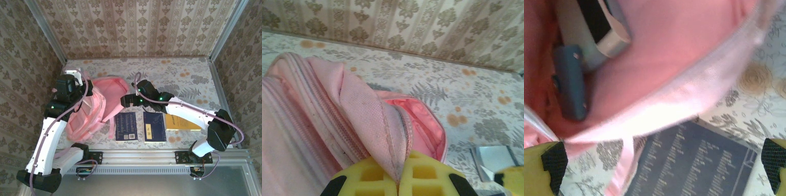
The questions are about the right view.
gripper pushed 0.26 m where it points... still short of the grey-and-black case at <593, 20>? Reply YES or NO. NO
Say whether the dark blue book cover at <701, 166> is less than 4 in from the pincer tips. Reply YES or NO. NO
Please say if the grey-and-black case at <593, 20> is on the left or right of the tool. left
